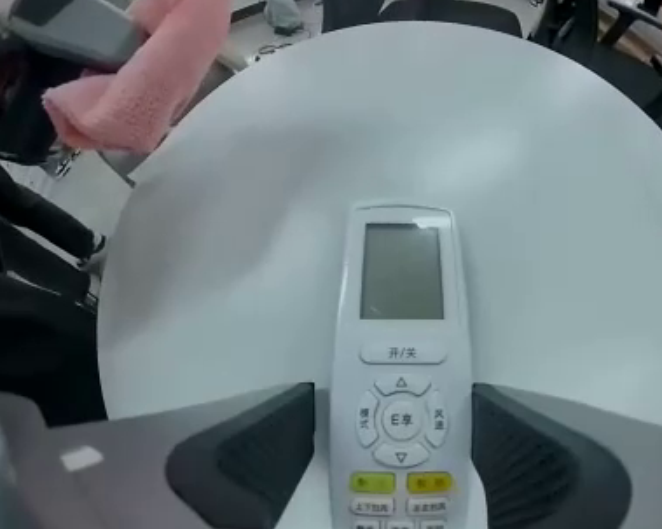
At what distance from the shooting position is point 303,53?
8.21 inches

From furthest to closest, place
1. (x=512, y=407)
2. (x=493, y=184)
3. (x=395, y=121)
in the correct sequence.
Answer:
(x=395, y=121) > (x=493, y=184) > (x=512, y=407)

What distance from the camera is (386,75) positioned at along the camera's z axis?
0.179 m

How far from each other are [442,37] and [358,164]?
0.594ft

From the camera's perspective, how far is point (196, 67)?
0.355ft

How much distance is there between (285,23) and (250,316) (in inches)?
95.10

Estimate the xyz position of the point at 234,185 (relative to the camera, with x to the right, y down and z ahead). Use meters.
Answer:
(-0.063, -0.049, 0.167)

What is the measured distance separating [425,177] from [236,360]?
0.143m

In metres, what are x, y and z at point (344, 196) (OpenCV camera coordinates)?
(0.007, -0.039, 0.148)

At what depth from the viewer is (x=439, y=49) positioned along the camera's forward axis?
0.182 metres

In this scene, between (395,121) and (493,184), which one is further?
(395,121)

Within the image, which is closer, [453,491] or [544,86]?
[453,491]

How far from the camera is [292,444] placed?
8.2 centimetres

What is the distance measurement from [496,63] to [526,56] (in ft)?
0.140

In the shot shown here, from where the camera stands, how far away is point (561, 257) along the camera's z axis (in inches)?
4.28

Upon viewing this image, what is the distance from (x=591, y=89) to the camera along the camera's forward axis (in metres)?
0.138

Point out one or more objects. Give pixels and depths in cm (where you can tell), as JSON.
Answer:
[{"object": "white remote control", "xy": [399, 395], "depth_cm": 8.2}, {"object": "cloth", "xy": [147, 60]}]

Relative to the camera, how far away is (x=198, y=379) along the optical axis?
13.1 centimetres
